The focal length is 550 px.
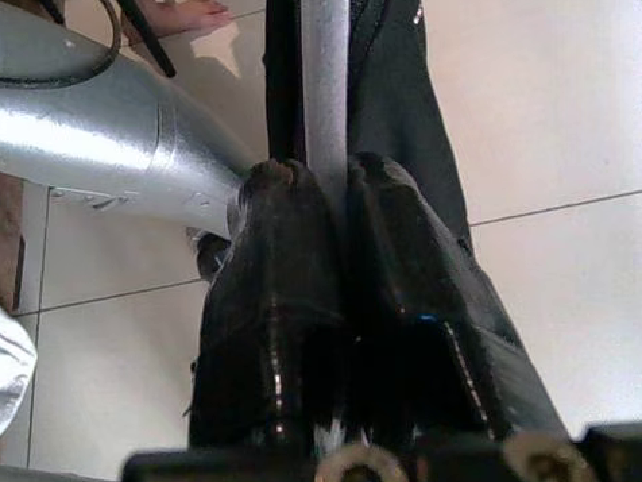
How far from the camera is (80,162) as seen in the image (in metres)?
0.303

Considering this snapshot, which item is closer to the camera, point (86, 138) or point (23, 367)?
point (86, 138)

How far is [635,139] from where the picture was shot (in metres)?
0.792

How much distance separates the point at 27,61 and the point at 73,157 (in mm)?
55

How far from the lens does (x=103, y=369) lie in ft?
2.713

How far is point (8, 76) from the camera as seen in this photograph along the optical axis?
26.6 cm

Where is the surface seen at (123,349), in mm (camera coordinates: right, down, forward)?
(-307, 167, 835)

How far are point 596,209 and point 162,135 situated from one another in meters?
0.644

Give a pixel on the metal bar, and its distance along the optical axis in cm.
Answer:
[323,23], 8.0 cm

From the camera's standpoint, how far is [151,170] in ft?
1.076

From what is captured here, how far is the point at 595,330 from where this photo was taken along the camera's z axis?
699 mm

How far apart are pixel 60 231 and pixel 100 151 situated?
2.370 ft

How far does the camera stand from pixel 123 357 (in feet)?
2.720

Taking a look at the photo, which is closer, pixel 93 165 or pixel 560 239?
pixel 93 165

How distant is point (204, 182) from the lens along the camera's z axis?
0.360 m

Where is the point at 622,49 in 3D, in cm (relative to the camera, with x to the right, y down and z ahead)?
(46.5, -29.7, 85.4)

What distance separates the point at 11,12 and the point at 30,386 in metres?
0.721

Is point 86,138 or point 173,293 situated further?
point 173,293
